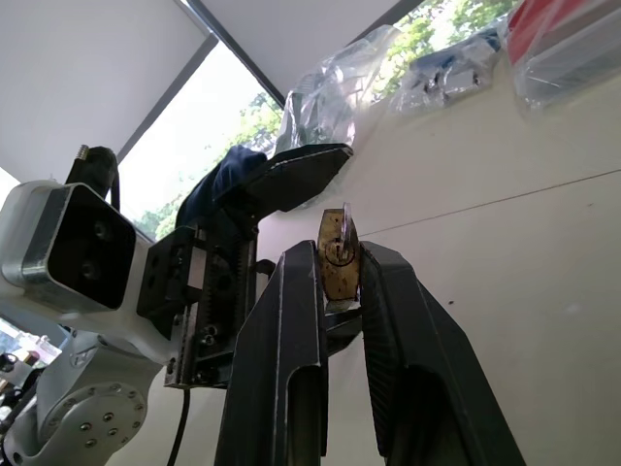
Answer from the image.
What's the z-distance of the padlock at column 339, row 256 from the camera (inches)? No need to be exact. Looks like 4 inches.
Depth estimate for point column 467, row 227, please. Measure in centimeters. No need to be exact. Roughly 29 centimeters from the viewpoint.
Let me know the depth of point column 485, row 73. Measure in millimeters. About 419 millimeters.
